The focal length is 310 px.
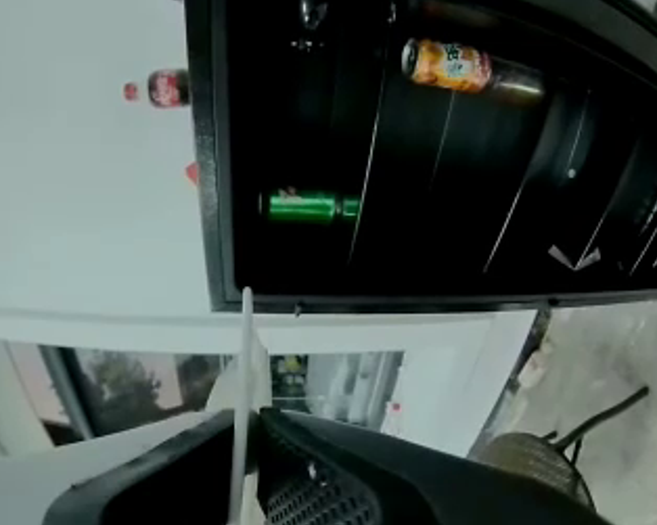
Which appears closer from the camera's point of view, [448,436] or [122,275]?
[122,275]

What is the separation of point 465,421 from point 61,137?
1.498 meters

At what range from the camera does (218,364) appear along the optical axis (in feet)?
3.822

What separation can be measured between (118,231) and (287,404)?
3.704 feet

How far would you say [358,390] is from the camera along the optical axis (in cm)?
147.4

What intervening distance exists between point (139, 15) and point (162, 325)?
27.56 inches

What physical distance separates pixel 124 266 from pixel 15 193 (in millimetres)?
309

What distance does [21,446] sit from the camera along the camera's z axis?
3.467 ft

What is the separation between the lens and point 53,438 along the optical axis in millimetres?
1094

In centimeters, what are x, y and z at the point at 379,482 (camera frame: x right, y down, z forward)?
(1.4, 5.1, 6.7)

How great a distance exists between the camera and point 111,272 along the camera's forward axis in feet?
2.027

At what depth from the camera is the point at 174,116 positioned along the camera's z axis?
0.477 m

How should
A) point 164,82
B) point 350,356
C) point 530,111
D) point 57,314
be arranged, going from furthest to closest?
point 350,356 → point 57,314 → point 530,111 → point 164,82

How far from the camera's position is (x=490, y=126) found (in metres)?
0.554

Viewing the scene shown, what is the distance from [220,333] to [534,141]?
0.830m

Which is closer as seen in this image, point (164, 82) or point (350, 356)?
point (164, 82)

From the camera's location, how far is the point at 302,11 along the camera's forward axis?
0.234m

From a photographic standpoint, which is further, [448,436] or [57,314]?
[448,436]

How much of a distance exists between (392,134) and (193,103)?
1.238ft

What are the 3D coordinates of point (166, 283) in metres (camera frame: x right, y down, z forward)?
(-0.367, 0.049, 0.658)

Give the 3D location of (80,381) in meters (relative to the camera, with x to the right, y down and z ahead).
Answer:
(-1.060, 0.544, 1.065)

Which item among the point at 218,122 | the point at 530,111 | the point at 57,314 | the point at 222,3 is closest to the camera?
the point at 222,3

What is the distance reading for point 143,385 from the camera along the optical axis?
1.137m
